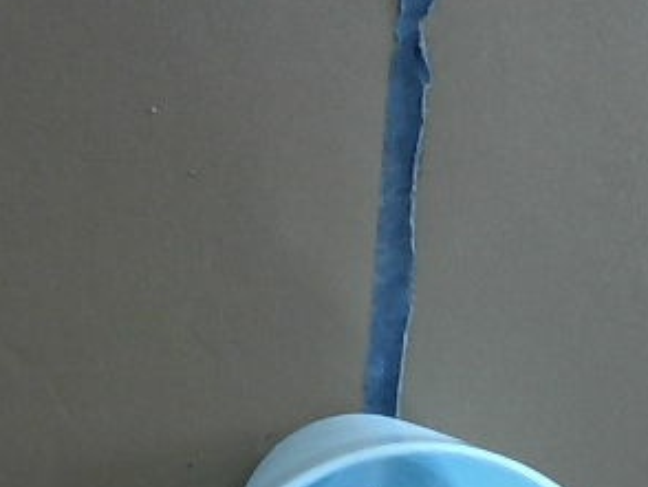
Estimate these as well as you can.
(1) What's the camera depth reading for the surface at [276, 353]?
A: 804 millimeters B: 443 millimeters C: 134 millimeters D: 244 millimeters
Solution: D
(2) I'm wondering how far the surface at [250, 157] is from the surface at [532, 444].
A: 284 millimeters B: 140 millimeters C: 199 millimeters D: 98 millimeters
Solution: D
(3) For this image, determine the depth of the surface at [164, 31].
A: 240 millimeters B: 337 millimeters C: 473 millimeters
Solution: A
